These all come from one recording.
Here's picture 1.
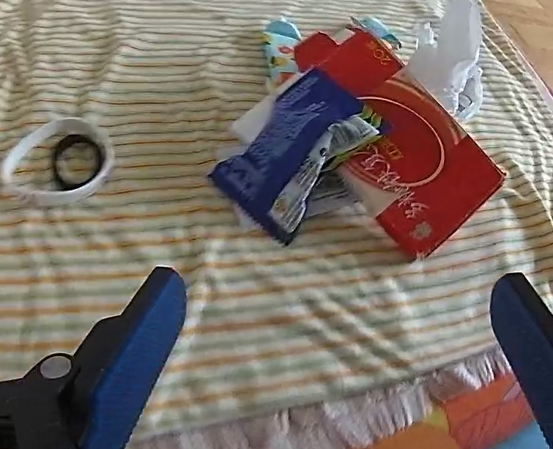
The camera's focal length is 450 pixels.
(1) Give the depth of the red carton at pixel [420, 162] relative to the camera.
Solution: Approximately 26.1 centimeters
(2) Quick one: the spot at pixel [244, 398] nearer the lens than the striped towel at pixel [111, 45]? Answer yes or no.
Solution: Yes
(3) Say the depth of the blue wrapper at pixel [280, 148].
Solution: Approximately 25.4 centimeters
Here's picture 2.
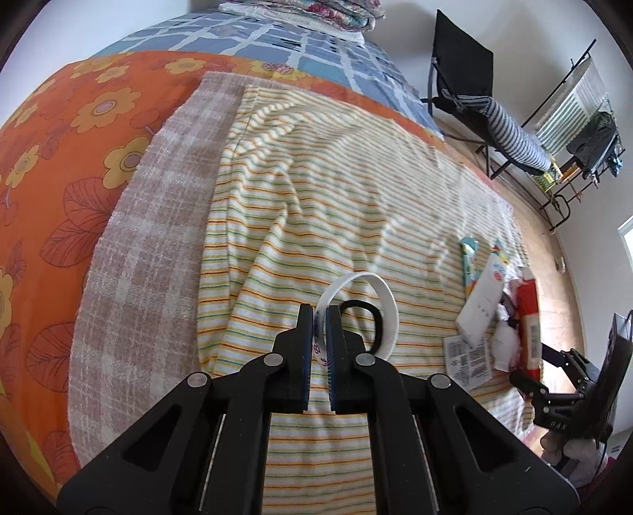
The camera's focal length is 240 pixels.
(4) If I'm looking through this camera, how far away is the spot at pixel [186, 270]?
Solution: Approximately 14.0 centimeters
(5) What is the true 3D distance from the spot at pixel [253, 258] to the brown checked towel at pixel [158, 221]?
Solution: Approximately 7.6 centimeters
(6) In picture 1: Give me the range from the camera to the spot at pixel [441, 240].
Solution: Approximately 25.8 centimeters
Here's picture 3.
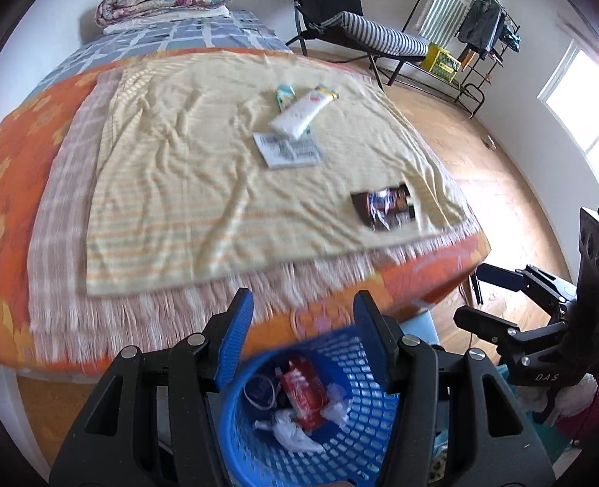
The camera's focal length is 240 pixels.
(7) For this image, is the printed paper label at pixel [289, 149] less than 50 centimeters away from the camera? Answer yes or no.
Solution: Yes
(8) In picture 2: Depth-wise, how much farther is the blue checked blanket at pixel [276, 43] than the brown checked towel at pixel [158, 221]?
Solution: Approximately 33.8 centimeters
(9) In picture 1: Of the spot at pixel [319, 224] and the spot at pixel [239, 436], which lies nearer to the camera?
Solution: The spot at pixel [239, 436]
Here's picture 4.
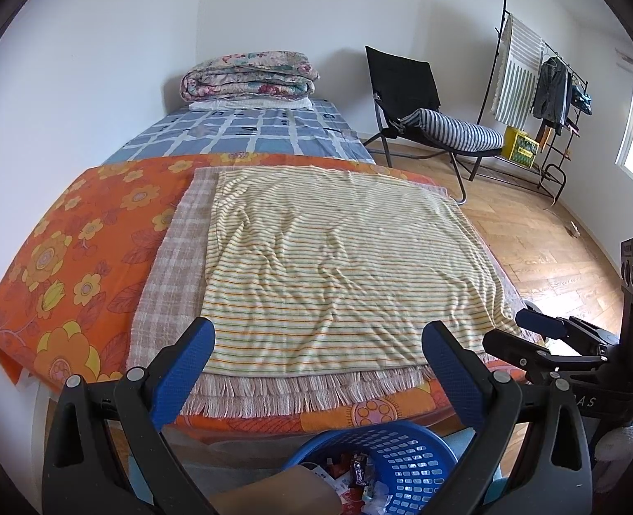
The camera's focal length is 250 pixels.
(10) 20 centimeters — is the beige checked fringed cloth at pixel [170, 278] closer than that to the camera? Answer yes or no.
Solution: No
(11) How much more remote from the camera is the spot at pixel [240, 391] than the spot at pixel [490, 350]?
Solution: Approximately 9.7 centimeters
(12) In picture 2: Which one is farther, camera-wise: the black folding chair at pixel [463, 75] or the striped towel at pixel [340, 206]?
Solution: The black folding chair
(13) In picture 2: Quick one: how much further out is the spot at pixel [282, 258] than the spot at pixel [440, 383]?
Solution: Approximately 10.5 centimeters
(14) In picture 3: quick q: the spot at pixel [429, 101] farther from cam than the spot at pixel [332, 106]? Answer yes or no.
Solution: Yes
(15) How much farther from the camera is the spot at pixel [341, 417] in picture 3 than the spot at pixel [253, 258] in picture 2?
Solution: 18.3 centimeters
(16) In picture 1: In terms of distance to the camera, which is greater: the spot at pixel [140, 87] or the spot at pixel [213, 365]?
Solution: The spot at pixel [140, 87]
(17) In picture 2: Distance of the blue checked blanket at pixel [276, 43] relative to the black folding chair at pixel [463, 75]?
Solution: Approximately 114.9 centimeters
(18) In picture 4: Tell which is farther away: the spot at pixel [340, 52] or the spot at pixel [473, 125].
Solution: The spot at pixel [340, 52]
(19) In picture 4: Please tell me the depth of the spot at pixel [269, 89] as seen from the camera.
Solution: Approximately 111.1 centimeters
